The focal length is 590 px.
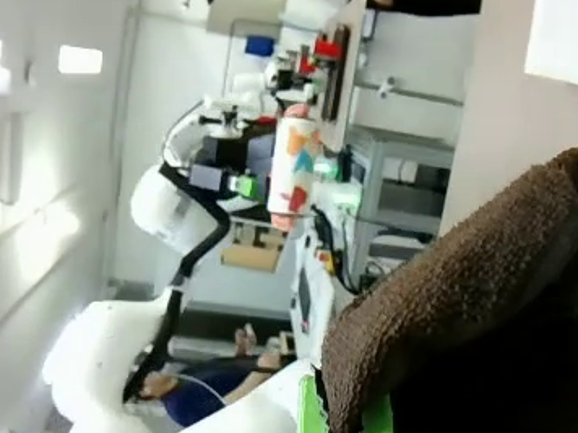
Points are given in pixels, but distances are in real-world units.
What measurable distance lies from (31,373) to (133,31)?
336.8cm

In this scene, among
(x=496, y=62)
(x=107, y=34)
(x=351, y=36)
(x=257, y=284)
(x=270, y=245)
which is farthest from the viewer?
(x=257, y=284)

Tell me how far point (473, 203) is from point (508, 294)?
80.8 centimetres

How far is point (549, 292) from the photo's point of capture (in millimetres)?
135

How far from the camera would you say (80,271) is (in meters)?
4.899

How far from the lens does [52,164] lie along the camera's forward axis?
13.020 feet

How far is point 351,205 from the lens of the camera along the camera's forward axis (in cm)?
227.9

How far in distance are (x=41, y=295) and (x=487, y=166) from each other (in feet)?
12.421

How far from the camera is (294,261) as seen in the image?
349.5 cm

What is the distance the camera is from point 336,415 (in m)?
0.118

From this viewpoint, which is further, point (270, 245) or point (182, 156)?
point (270, 245)

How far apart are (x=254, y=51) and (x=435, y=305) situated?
5787 millimetres

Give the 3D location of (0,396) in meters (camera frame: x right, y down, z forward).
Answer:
(-1.790, 1.092, 3.260)

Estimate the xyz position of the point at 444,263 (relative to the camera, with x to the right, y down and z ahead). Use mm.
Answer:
(33, 10, 123)

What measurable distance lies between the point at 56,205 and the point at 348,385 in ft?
14.235

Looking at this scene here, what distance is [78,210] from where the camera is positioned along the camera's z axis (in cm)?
471.1

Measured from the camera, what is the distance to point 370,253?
7.857 feet

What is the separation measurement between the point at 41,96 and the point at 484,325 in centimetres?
387.9

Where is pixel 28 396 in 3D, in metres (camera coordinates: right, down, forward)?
(-1.828, 1.236, 3.745)

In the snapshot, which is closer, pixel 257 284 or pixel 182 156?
pixel 182 156

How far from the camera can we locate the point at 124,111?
5.545m

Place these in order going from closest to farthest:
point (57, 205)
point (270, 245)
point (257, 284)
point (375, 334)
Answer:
point (375, 334), point (270, 245), point (57, 205), point (257, 284)

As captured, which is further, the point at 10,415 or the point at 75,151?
the point at 75,151
